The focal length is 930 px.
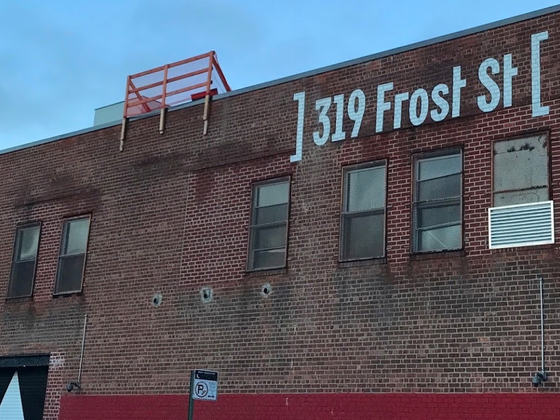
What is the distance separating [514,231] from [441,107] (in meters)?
2.60

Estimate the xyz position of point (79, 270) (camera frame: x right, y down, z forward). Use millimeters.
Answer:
(-4325, 1301, 20165)

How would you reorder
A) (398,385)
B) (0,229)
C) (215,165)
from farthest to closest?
1. (0,229)
2. (215,165)
3. (398,385)

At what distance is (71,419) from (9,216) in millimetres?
5504

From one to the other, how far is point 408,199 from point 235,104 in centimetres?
468

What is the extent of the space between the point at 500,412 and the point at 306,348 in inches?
147

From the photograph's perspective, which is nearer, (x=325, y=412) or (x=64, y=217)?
(x=325, y=412)

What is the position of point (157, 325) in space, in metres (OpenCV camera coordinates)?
(-2.39, 2.26, 18.26)

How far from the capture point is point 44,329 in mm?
20132

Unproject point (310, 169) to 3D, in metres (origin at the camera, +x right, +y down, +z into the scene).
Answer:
(0.56, -0.73, 16.91)

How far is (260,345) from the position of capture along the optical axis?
16.6 meters

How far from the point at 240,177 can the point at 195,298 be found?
247 centimetres

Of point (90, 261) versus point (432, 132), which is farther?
point (90, 261)

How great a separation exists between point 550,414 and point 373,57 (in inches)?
274

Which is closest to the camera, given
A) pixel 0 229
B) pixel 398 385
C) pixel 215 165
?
pixel 398 385

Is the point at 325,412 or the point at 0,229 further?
the point at 0,229

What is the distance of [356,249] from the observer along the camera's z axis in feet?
52.4

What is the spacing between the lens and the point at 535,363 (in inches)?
527

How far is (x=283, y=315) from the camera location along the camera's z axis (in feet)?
53.9

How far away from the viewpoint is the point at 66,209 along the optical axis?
20810 mm

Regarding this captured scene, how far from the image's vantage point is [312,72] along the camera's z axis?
17394 millimetres

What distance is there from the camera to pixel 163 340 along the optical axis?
1809 cm

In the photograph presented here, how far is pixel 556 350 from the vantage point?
13.2m
